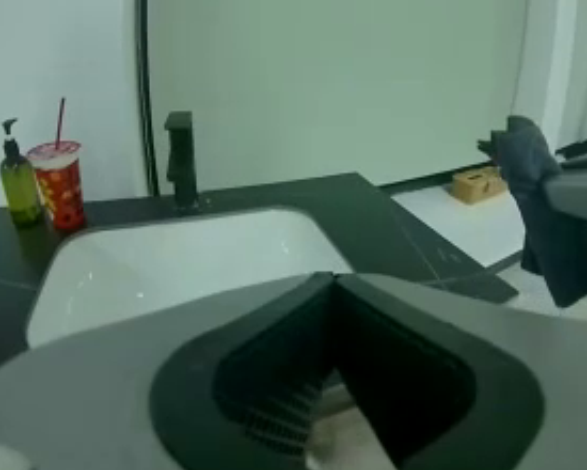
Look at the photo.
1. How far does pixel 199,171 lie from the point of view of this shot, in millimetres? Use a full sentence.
The estimated depth of pixel 199,171 from the camera is 880 mm.
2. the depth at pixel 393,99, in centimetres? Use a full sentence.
In this image, the depth of pixel 393,99 is roughly 95.7 cm.
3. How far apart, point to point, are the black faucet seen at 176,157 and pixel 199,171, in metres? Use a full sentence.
Taking depth into account, the black faucet seen at 176,157 and pixel 199,171 are 0.349 m apart.
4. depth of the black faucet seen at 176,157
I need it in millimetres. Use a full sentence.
The black faucet seen at 176,157 sits 538 mm from the camera.
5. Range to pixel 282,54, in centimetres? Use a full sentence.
The depth of pixel 282,54 is 76.6 cm.
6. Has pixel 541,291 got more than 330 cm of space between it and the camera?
no
